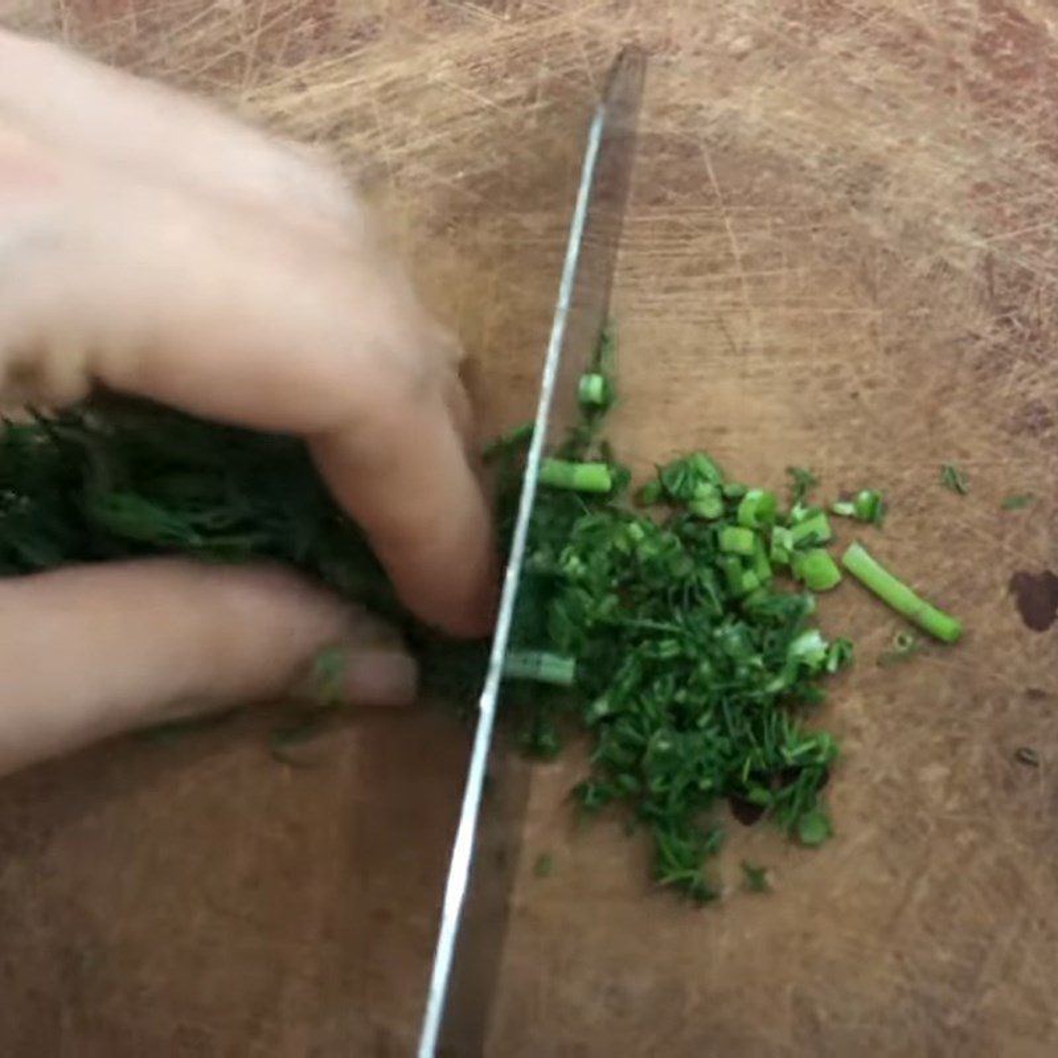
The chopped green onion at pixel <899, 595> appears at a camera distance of three hundred ninety millimetres.
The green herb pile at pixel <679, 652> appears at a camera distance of three hundred eighty-seven millimetres.
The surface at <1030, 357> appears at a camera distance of three hundred ninety-five millimetres.
